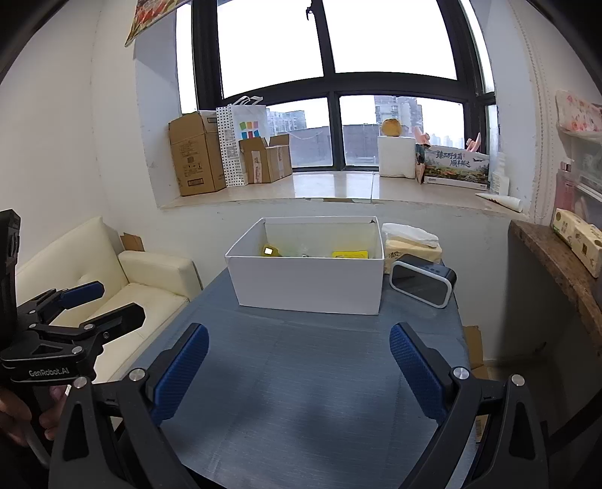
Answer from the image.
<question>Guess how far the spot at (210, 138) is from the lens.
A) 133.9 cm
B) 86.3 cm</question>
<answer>B) 86.3 cm</answer>
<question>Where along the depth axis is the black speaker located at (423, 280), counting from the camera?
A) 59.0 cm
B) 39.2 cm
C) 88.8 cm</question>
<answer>B) 39.2 cm</answer>
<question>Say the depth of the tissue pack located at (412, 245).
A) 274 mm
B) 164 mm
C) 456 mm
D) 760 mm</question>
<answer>C) 456 mm</answer>
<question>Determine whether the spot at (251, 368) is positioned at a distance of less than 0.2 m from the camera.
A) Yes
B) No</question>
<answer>B) No</answer>
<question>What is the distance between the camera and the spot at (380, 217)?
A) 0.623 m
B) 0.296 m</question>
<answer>A) 0.623 m</answer>
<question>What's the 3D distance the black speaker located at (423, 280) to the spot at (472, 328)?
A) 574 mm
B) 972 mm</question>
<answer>A) 574 mm</answer>
